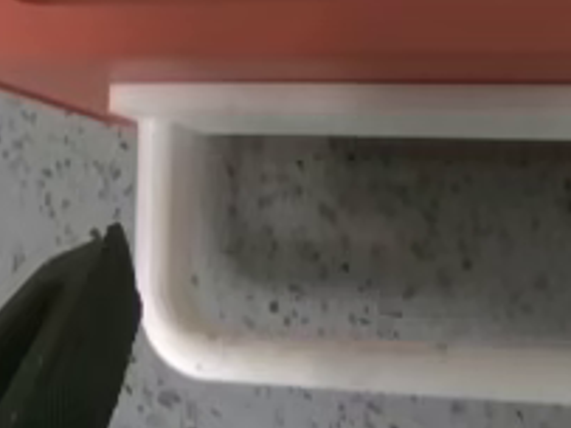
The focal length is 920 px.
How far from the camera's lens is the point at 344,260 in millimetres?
211

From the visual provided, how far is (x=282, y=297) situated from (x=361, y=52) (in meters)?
0.092

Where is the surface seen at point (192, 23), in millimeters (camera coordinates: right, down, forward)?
(-13, -28, 141)

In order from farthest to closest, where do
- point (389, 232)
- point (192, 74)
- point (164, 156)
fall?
point (389, 232) → point (164, 156) → point (192, 74)

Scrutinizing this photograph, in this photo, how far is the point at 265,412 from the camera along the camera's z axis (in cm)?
21.5

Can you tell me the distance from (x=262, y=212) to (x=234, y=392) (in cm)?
4.3

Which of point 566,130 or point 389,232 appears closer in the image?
point 566,130

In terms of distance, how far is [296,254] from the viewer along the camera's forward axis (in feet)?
0.705

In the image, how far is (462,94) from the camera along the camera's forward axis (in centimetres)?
15.0

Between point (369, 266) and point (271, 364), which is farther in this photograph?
point (369, 266)

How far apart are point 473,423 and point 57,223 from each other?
0.112m

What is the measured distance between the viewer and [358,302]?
0.689 ft

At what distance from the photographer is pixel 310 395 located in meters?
0.212

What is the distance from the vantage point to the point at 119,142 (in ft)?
0.751

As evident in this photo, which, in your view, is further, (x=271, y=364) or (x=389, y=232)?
(x=389, y=232)

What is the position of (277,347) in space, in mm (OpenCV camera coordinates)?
(-1, 25, 170)

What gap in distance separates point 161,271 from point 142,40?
50 mm

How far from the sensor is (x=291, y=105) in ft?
0.522

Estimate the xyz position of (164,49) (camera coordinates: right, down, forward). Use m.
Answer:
(-0.017, -0.024, 0.142)

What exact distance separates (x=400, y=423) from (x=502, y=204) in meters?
0.055

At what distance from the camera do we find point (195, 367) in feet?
0.573

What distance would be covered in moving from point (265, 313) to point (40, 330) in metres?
0.115

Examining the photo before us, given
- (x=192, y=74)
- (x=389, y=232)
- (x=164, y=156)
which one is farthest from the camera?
(x=389, y=232)
